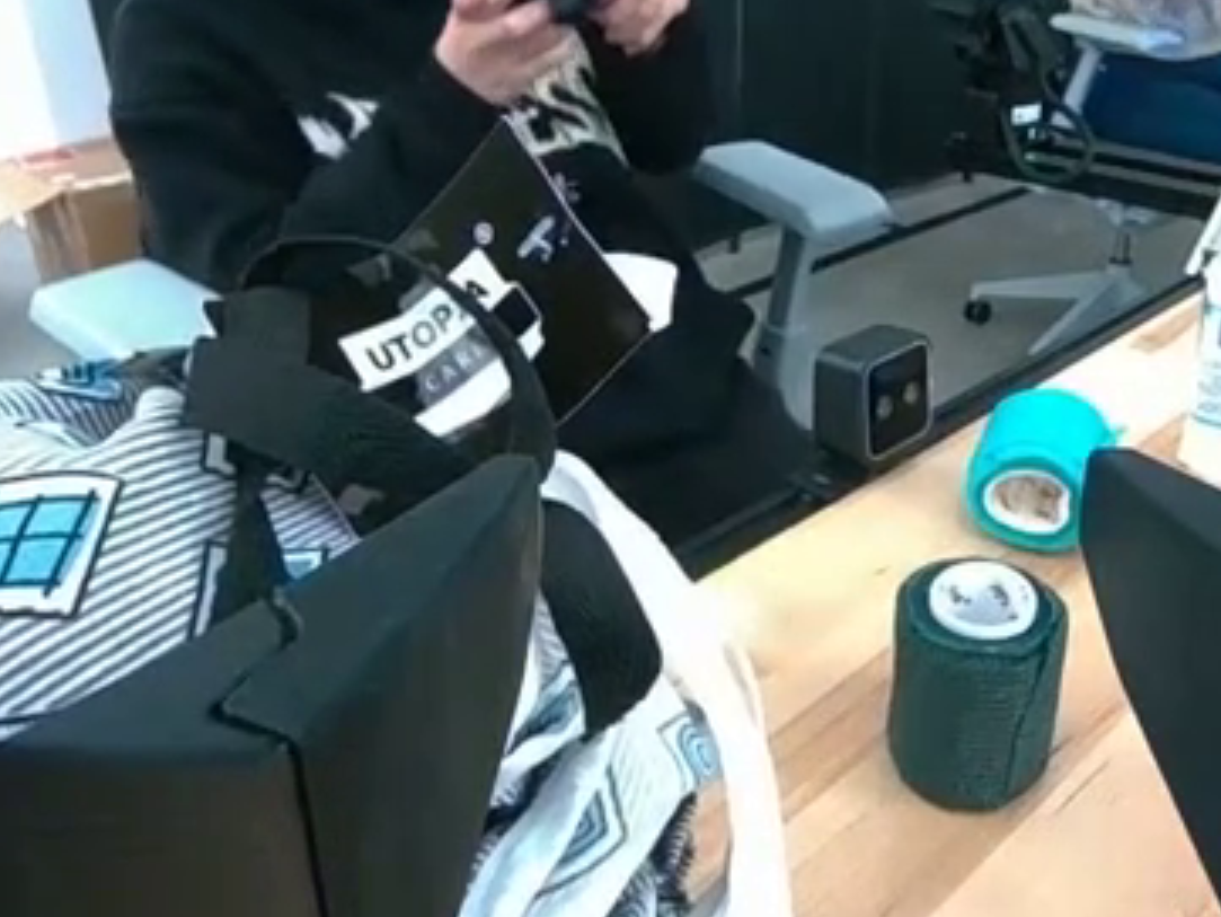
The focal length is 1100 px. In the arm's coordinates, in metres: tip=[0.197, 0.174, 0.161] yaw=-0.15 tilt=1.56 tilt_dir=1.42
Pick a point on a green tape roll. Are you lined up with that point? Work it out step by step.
Green tape roll: pixel (982, 620)
Going straight down, the gripper lands: below the picture
Offset right in the picture ≈ 0.048 m
Offset up in the picture ≈ 0.146 m
Picture right, in the arm's axes = (cos(yaw), sin(yaw)) = (cos(-0.15), sin(-0.15)) = (0.989, -0.149)
Picture up, in the arm's axes = (-sin(yaw), cos(yaw)) = (0.149, 0.989)
Move = offset right × picture right + offset up × picture up = 0.048 × (0.989, -0.149) + 0.146 × (0.149, 0.989) = (0.069, 0.137) m
New position = tip + move = (0.197, 0.174) + (0.069, 0.137) = (0.266, 0.311) m
Distance to move = √(0.069² + 0.137²) = 0.153 m
Lined up (within 0.02 m)? 0.153 ≥ 0.02, so no
